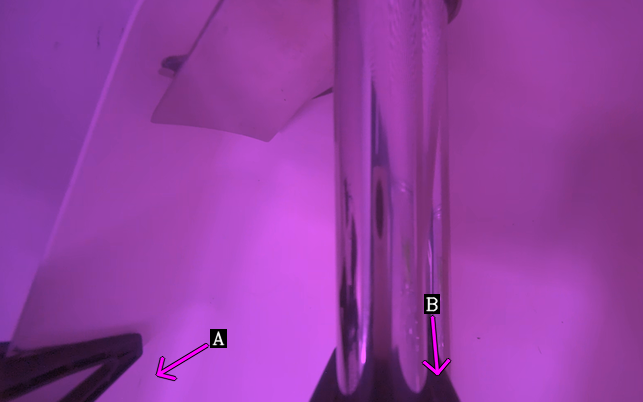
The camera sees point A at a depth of 19.7 cm.
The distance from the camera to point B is 6.3 cm.
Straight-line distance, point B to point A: 19.9 cm.
